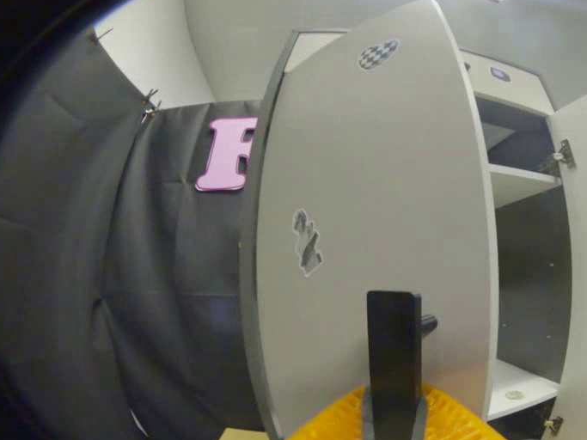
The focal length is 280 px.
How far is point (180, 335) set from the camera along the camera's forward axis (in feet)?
2.366

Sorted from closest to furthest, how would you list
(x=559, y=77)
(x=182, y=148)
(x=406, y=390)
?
(x=406, y=390) < (x=559, y=77) < (x=182, y=148)

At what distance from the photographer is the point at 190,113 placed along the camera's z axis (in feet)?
3.075

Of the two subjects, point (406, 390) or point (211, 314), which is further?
point (211, 314)

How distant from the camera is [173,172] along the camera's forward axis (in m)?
0.863

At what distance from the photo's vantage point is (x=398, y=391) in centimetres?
9.3

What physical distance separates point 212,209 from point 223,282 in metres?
0.245

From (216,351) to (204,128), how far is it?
804mm

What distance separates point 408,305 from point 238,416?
0.878m

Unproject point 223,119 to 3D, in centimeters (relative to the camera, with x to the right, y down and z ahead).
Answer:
(-27.4, -39.9, 90.2)

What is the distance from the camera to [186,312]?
29.14 inches

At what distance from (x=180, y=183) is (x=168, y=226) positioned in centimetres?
15.6

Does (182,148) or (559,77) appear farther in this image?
(182,148)

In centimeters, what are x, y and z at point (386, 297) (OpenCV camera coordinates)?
(3.8, 3.8, 10.7)

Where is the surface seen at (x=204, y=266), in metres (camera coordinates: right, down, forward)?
(-0.268, 0.143, 0.777)

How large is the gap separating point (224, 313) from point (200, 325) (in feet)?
0.300

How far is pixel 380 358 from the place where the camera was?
10.1 cm

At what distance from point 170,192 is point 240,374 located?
656 mm

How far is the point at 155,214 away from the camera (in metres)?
0.823

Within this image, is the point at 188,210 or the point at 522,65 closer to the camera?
the point at 522,65

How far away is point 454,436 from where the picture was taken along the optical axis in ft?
0.190

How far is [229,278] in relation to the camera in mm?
766

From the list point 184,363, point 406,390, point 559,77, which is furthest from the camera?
point 184,363
